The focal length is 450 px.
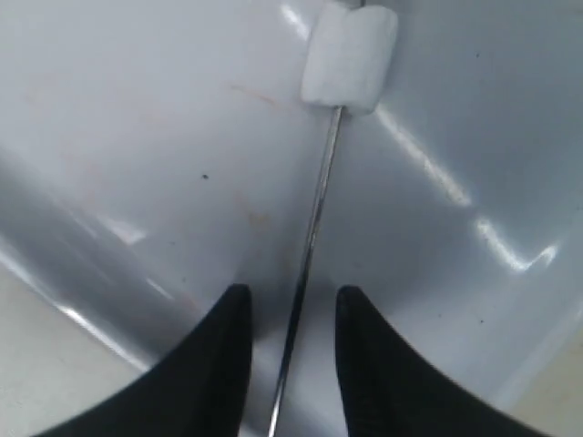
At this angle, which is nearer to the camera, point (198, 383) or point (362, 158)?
point (198, 383)

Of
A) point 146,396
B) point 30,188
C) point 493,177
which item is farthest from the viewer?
point 493,177

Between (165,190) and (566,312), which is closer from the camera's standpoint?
(165,190)

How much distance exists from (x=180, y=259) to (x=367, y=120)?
64mm

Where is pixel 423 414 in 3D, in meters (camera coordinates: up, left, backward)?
(-0.031, -0.019, -0.064)

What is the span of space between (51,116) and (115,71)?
18mm

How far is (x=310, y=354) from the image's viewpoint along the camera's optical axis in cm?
13.1

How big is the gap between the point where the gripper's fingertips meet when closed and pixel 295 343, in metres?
0.013

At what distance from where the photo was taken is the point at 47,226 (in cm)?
10.9

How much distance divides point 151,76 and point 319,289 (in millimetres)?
72

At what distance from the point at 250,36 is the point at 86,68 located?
4.1cm

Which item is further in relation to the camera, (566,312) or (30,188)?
(566,312)

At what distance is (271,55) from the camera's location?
11.9 centimetres

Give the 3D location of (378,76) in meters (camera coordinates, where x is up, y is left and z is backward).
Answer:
(0.033, -0.024, -0.120)

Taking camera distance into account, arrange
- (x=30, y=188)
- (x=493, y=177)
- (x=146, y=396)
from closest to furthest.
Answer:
(x=146, y=396) < (x=30, y=188) < (x=493, y=177)

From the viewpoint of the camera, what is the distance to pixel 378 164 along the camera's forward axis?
0.128 m

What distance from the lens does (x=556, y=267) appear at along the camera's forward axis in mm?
140

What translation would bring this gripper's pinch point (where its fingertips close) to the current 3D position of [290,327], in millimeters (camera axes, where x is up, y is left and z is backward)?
(-4, 2, -5)

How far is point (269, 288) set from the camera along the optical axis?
4.89 inches

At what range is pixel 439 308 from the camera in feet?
0.446

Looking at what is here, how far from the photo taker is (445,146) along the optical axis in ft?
0.427

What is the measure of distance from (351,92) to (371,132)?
1.4cm

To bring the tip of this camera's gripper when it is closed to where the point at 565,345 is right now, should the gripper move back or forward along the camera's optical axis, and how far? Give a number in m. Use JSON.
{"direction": "forward", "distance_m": 0.027}

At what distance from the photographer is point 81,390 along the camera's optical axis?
120 mm

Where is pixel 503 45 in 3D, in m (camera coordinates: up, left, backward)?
(0.044, -0.061, -0.131)

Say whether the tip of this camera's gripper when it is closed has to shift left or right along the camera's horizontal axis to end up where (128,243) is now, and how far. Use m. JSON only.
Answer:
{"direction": "left", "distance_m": 0.043}

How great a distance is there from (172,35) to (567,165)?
12.1 centimetres
